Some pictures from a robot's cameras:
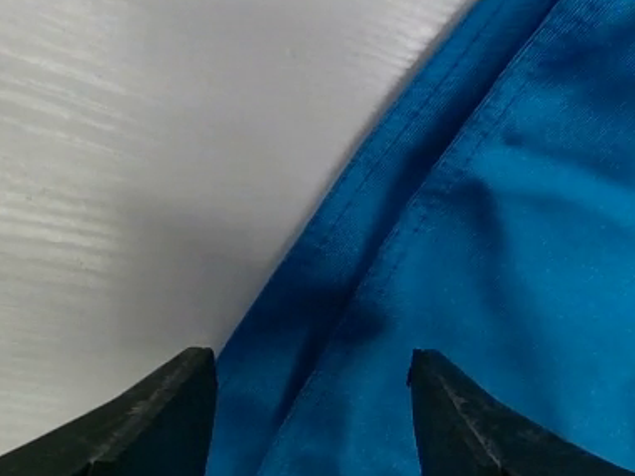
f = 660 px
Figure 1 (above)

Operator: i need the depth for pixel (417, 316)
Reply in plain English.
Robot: By my estimate, pixel (417, 316) is 0.165 m from the camera.
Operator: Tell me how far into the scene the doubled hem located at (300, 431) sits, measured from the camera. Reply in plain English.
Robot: From the lens, the doubled hem located at (300, 431) is about 0.171 m away.
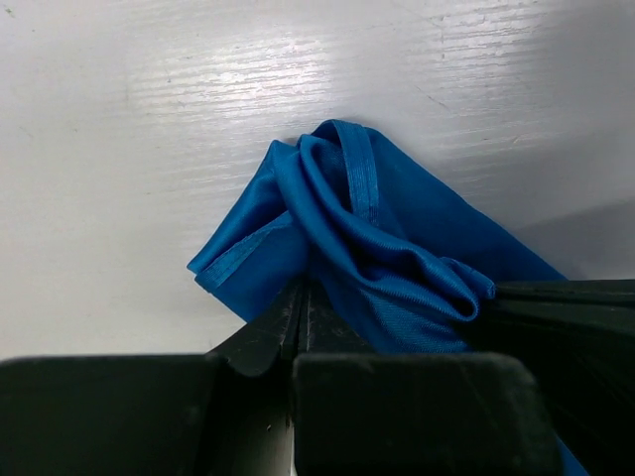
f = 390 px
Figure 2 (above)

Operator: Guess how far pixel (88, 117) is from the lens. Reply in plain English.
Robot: Pixel (88, 117) sits 0.151 m from the camera.
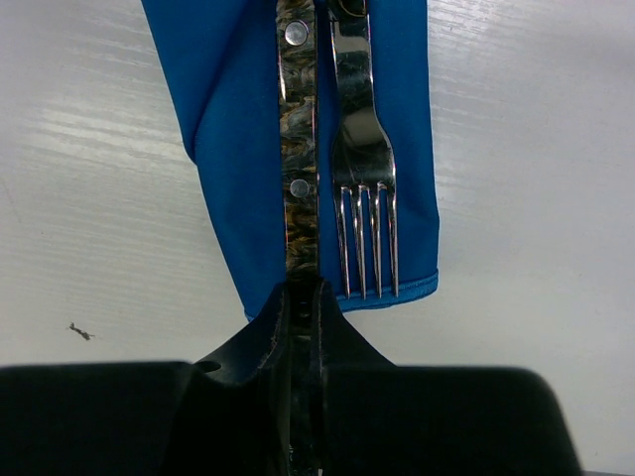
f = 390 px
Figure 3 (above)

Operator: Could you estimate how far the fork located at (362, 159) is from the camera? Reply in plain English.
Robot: Relative to the camera, the fork located at (362, 159) sits at a depth of 0.140 m.
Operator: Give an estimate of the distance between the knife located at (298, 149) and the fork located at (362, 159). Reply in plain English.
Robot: Taking depth into account, the knife located at (298, 149) and the fork located at (362, 159) are 0.028 m apart.
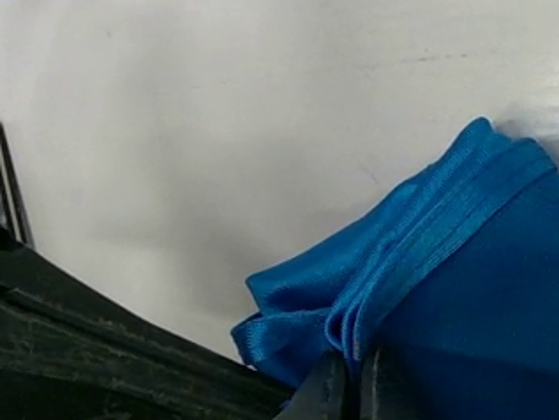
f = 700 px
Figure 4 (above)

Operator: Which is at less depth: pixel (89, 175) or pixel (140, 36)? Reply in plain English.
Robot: Of pixel (89, 175) and pixel (140, 36), the one in front from the camera's view is pixel (140, 36).
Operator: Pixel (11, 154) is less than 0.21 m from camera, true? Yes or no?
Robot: No
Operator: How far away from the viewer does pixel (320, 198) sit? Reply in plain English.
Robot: Pixel (320, 198) has a depth from the camera of 0.199 m.
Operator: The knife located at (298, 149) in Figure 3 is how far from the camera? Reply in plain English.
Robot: The estimated depth of the knife located at (298, 149) in Figure 3 from the camera is 0.122 m.
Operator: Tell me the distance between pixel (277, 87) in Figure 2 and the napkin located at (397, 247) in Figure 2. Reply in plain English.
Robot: The estimated distance from the napkin located at (397, 247) in Figure 2 to pixel (277, 87) in Figure 2 is 0.073 m.
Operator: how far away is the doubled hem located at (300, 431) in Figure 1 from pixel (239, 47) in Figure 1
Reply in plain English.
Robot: Going straight from pixel (239, 47) in Figure 1 to the doubled hem located at (300, 431) in Figure 1 covers 0.097 m.
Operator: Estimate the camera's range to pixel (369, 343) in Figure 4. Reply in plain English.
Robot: The estimated depth of pixel (369, 343) in Figure 4 from the camera is 0.135 m.
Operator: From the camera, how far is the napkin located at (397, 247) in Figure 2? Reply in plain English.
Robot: The depth at the napkin located at (397, 247) in Figure 2 is 0.119 m.
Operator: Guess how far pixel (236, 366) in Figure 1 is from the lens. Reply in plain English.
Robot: The z-distance from the camera to pixel (236, 366) in Figure 1 is 0.163 m.
